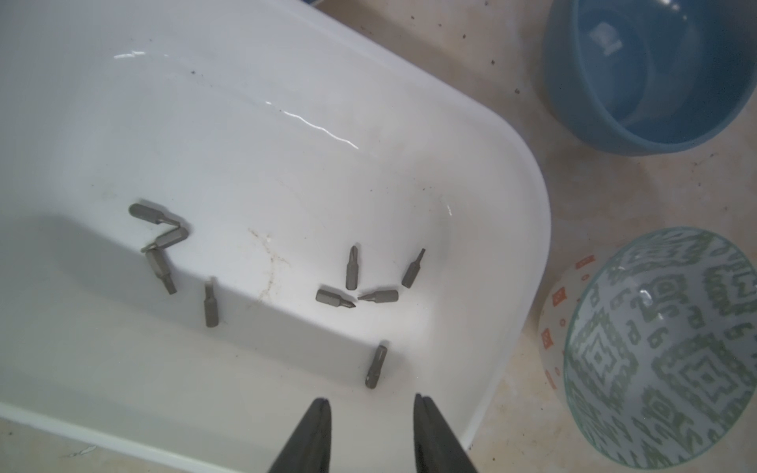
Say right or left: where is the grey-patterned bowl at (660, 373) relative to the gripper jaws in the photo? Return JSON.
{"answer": "right"}

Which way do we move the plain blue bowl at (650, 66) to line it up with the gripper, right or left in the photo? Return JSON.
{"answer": "left"}

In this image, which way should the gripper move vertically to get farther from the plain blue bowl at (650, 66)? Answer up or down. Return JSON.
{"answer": "down"}

